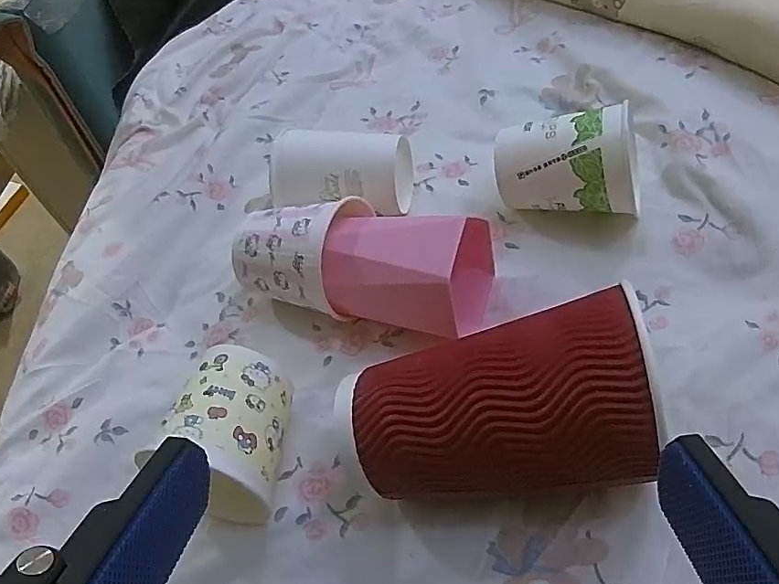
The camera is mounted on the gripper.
**Turn the picture upside down. Is the red ribbed cup at (510, 396) now to the right or left of the plain white cup at (339, 170)?**
left

**If objects in the photo were listed from top to bottom, which of the red ribbed cup at (510, 396) or the plain white cup at (339, 170) would come earlier?**
the plain white cup

**If the hand sits mid-frame, which side of it, right or left, has less room to spare because of the green-banded cup at (566, 170)?**
right

**If the arm adds an item to the left end of the row formed by the yellow cartoon cup at (233, 428) and the green-banded cup at (566, 170), which one does it go next to, the yellow cartoon cup at (233, 428) or the green-banded cup at (566, 170)?**
the yellow cartoon cup

**If the red ribbed cup at (510, 396) were picked up and set down right beside the pink-printed white cup at (280, 252), would it have moved mostly toward the camera or away from the camera?**
away from the camera

**If each object's y is its pixel distance from the top edge of the image, which is nearer zero, the red ribbed cup at (510, 396) or the plain white cup at (339, 170)?**
the plain white cup

